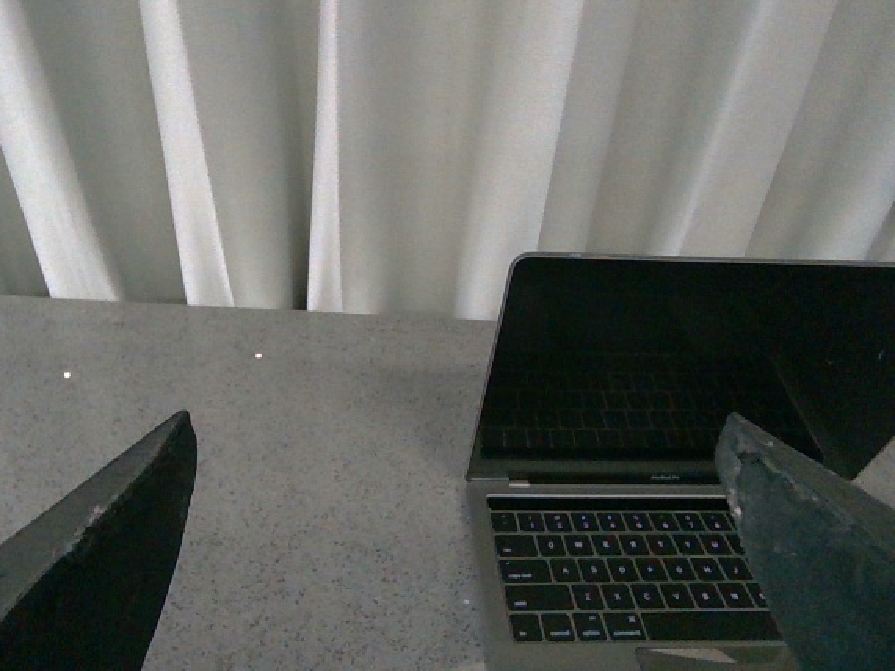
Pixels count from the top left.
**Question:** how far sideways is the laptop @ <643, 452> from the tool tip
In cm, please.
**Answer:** I'd say 16.6 centimetres right.

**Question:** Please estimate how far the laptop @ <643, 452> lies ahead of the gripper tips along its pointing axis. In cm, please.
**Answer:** 24.7 centimetres ahead.

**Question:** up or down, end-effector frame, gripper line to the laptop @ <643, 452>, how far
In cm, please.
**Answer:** It's 23.7 centimetres down.

